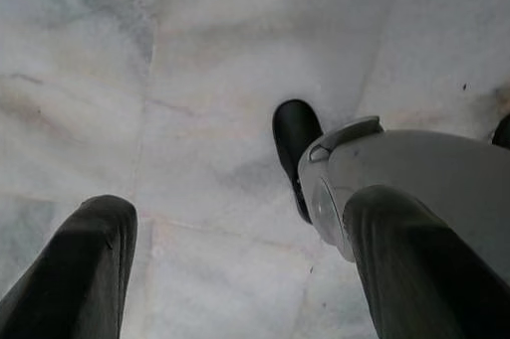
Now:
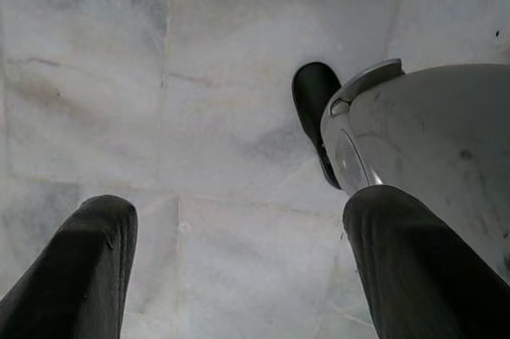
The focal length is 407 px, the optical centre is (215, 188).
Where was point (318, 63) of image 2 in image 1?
[298, 100]
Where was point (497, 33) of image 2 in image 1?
[464, 86]
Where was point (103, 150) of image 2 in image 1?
[80, 170]
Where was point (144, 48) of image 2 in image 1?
[129, 73]
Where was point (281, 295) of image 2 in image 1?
[249, 325]
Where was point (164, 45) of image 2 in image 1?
[149, 72]
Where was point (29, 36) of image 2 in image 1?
[14, 52]
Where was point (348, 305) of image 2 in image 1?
[314, 338]
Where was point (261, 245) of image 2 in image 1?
[233, 273]
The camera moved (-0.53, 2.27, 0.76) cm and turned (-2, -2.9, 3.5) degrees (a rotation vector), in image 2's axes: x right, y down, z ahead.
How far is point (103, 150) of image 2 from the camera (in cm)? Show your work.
Match in image 1: (80, 170)
Lens distortion: small
Without the rotation = (80, 170) rotated by (2, 2.9, -3.5) degrees = (101, 164)
Parallax in y = 164 - 150 = 14 px
Pixels from centre = 164 - 188 = -24 px
Depth = (focal length × move down - pixels from centre × move ahead) / parallax = (407 × 2.27 - (-24) × 0.76) / 14 = (923.89 - (-18.24)) / 14 = 942.13 / 14 = 67.3 cm
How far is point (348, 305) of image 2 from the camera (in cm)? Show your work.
Match in image 1: (314, 338)
Lens distortion: small
Without the rotation = (314, 338) rotated by (2, 2.9, -3.5) degrees = (343, 317)
Parallax in y = 317 - 305 = 12 px
Pixels from centre = 317 - 188 = 129 px
Depth = (focal length × move down - pixels from centre × move ahead) / parallax = (407 × 2.27 - 129 × 0.76) / 12 = (923.89 - 98.04) / 12 = 825.85 / 12 = 68.8 cm
